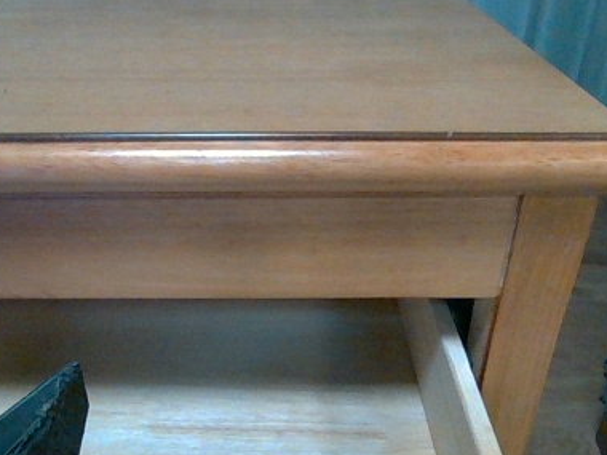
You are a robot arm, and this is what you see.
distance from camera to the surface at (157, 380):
43 centimeters
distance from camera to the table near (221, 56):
39 centimeters
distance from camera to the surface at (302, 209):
29 centimeters
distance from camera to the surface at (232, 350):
46 centimeters
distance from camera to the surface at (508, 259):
31 centimeters
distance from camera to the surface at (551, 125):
29 centimeters
